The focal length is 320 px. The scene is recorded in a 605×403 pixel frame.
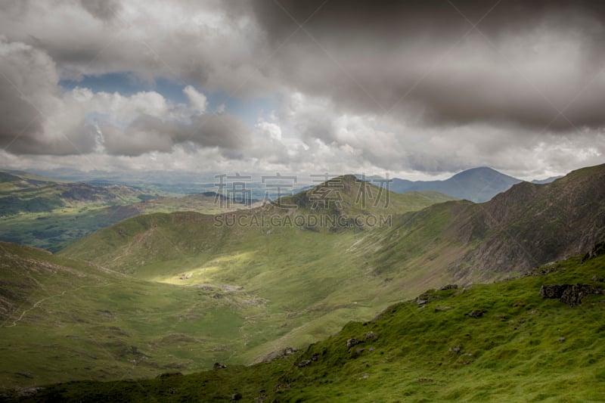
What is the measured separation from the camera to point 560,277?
77.6 m

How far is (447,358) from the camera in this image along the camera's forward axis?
206 ft

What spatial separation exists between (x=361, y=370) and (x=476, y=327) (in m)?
26.8

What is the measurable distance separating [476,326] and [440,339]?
8229 mm

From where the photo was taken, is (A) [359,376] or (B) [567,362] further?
(A) [359,376]

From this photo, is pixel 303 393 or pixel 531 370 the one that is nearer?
pixel 531 370

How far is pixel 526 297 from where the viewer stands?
7175 cm

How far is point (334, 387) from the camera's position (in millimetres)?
67625

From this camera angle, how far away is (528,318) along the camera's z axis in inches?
2467

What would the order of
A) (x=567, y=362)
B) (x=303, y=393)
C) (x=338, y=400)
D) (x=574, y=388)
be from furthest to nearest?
(x=303, y=393) > (x=338, y=400) > (x=567, y=362) > (x=574, y=388)

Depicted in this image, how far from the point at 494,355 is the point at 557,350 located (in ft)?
32.2

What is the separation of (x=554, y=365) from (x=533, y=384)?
24.9 ft

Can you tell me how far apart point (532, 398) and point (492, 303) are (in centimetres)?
4543

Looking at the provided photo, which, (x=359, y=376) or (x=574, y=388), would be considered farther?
(x=359, y=376)

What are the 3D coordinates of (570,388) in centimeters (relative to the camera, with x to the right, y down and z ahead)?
(3029, 2110, 3566)

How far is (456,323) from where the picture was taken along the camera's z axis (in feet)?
242

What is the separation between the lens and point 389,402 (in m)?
48.8

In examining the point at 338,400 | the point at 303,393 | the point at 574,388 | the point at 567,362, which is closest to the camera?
the point at 574,388

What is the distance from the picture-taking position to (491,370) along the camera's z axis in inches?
2013

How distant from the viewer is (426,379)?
5559cm

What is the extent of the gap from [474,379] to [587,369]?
1483 centimetres

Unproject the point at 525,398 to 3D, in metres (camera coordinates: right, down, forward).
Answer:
(26.18, 23.03, 36.97)

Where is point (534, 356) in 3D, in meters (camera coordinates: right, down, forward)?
(35.99, 24.07, 49.00)
